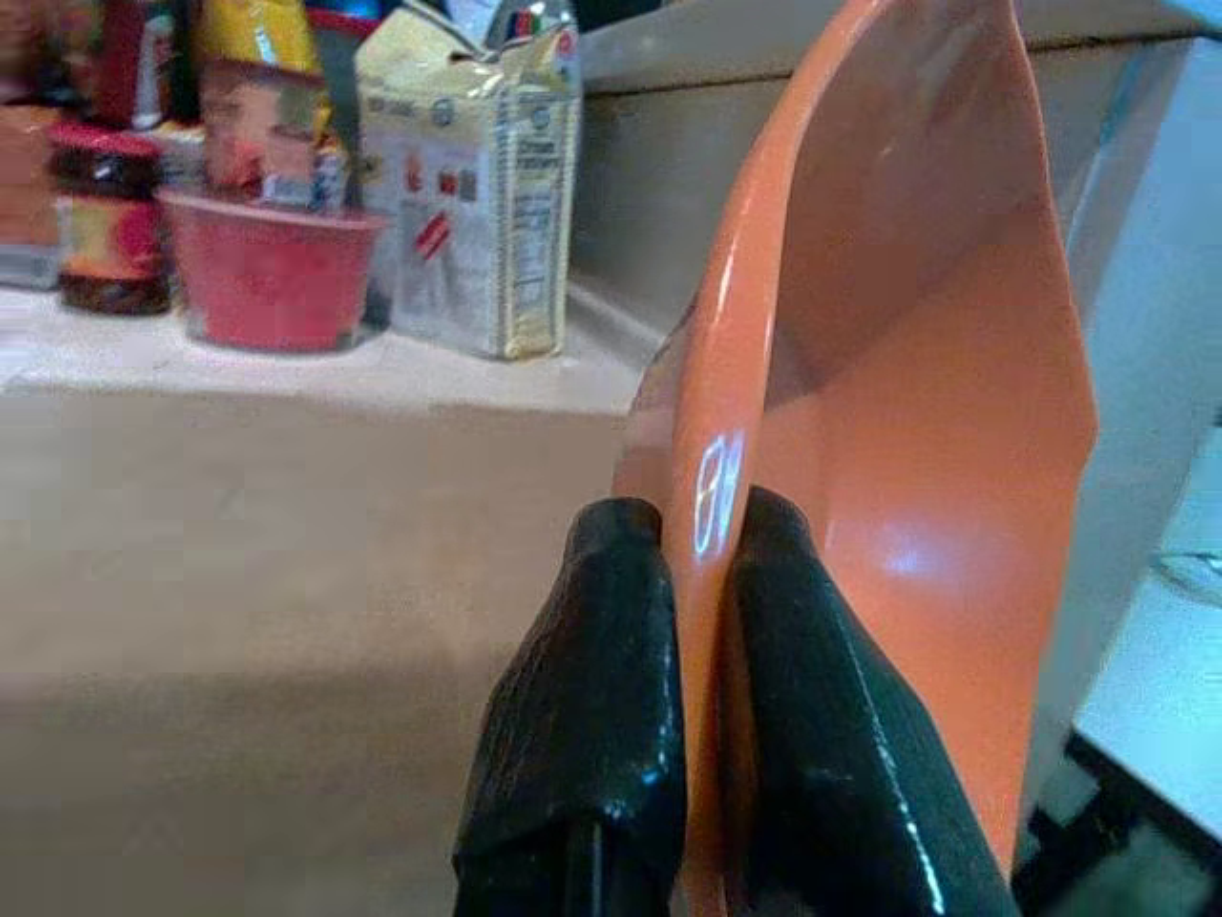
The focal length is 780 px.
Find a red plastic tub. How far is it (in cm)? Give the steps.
Location: (273, 277)
Edge pixels: (254, 349), (271, 209)
Size in pixels = sqrt((271 - 254)^2 + (349 - 209)^2) = 141 px
Physical size: about 8.3 cm
Distance = focal length * physical size / size in pixels = 780 * 8.3 / 141 = 45.9 cm
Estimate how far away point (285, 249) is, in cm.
44.4
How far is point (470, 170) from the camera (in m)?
0.493
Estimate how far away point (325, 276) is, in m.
0.464
